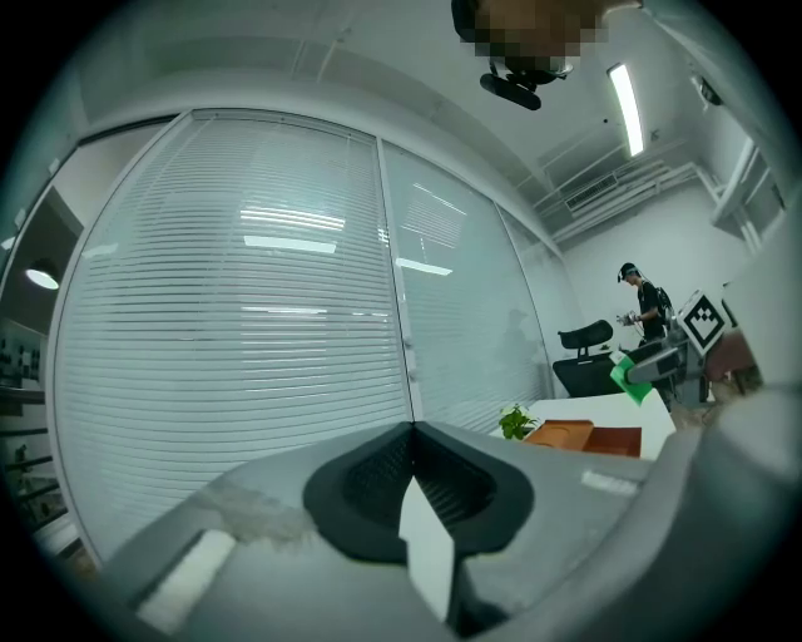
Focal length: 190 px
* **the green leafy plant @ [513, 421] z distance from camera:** 41.7cm.
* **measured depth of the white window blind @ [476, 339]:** 73.2cm.
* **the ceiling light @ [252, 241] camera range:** 42.8cm.
